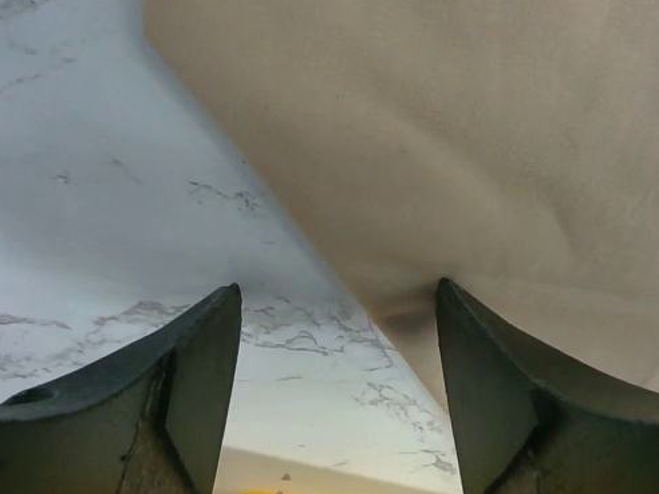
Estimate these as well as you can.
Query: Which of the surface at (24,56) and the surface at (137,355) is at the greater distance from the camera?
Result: surface at (24,56)
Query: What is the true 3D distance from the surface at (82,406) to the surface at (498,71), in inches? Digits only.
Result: 4.1
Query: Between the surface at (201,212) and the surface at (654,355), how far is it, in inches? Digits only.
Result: 5.7
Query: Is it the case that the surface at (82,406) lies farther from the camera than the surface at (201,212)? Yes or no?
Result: no
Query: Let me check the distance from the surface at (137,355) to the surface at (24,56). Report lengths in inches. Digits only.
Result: 3.0
